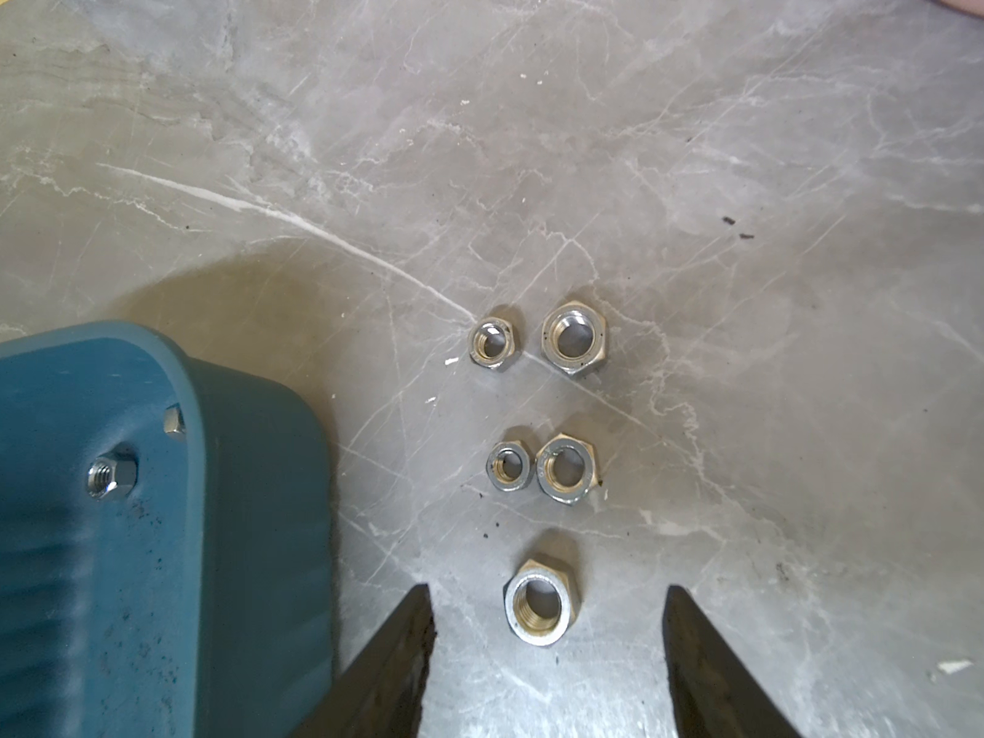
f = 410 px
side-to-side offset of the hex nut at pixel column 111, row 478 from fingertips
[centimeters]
It comes to 20.4 cm left.
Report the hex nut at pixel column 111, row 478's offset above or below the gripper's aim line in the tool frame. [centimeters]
The gripper should go 4.1 cm down.
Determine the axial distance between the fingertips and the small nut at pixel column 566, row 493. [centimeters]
Roughly 5.0 cm.
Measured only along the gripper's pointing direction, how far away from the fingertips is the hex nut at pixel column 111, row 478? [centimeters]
Approximately 8.9 cm.
